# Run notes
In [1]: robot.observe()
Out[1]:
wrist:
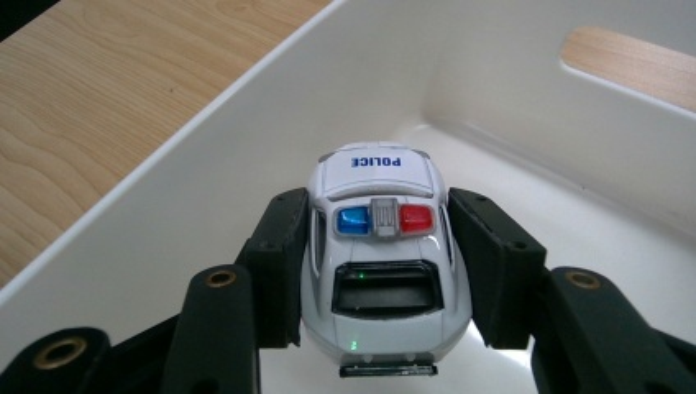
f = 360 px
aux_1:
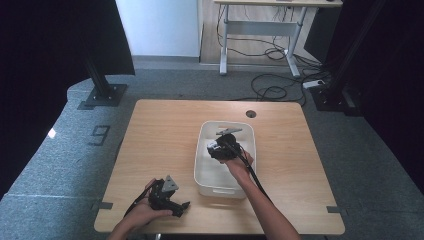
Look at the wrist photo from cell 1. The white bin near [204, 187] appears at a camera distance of 11.7 cm.
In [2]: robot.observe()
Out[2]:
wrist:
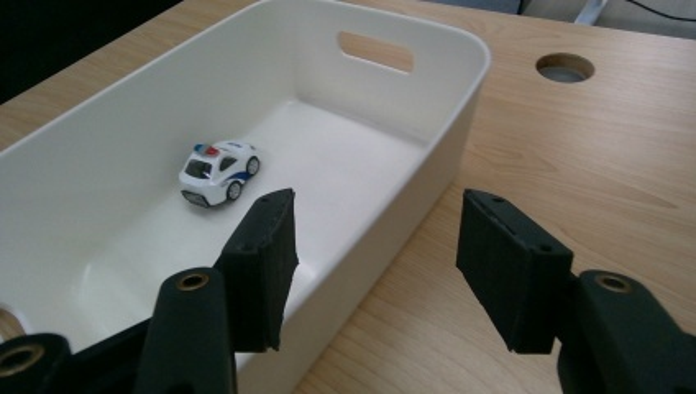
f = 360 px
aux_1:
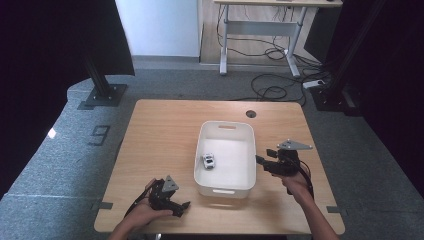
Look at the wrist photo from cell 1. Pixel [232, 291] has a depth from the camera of 6.3 cm.
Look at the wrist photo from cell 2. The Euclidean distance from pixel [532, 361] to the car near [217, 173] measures 23.0 cm.
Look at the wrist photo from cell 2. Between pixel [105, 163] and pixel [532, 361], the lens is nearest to pixel [532, 361].
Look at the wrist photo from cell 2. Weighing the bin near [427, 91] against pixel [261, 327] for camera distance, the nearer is pixel [261, 327].
